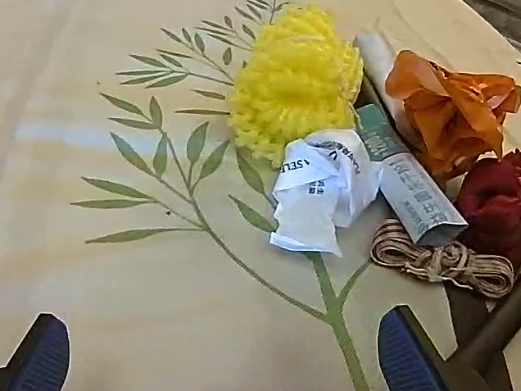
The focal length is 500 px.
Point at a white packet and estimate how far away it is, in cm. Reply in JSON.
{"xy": [327, 183], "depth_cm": 17.6}
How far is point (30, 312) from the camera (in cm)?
14.9
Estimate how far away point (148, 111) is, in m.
0.231
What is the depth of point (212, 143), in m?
0.218
